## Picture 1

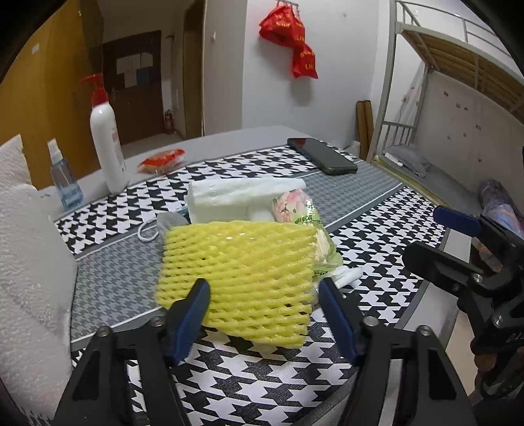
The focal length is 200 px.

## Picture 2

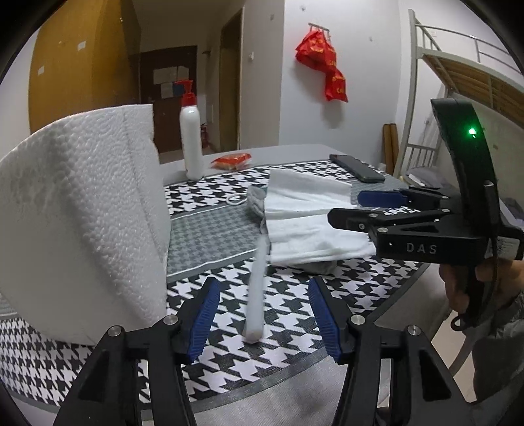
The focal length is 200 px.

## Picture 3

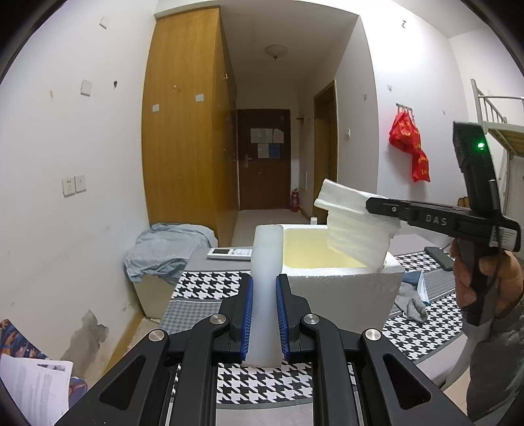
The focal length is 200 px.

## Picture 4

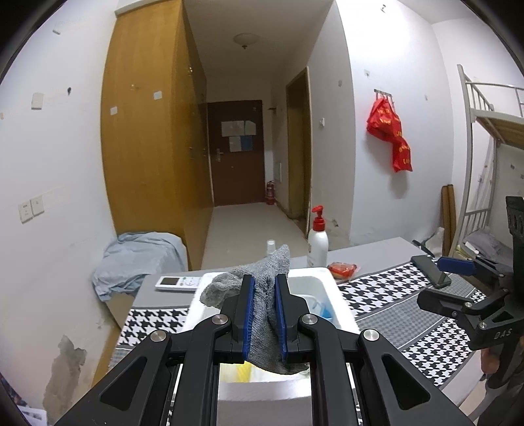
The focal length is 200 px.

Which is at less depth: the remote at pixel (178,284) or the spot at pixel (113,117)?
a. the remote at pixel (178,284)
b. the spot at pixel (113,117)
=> a.
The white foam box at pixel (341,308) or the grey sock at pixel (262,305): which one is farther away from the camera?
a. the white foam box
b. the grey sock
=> a.
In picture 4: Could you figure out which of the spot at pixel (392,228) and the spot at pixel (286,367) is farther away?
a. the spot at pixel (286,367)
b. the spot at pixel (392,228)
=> b.
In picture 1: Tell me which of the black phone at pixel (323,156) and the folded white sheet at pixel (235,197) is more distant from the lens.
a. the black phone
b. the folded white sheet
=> a.
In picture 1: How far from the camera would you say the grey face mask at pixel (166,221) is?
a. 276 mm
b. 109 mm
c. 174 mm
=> c.
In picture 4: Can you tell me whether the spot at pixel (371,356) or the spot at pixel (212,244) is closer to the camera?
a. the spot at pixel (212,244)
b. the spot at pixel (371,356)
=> b.
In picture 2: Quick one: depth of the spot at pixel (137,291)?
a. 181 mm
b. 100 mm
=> b.
